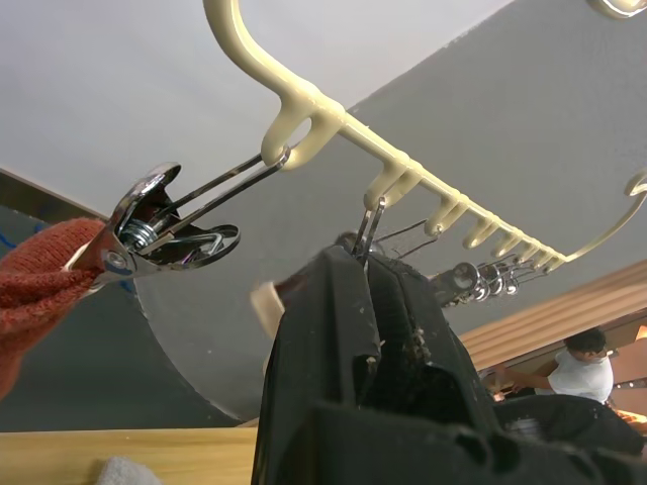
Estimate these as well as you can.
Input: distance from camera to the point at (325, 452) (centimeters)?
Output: Looks like 4 cm.
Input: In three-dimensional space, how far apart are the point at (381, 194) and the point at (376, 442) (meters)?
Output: Looks like 0.08 m.
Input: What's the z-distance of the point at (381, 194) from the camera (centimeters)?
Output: Around 12 cm.
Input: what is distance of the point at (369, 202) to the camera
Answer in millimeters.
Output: 116 mm from the camera.
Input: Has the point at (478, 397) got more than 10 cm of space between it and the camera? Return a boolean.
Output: false
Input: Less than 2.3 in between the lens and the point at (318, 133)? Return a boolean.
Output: false
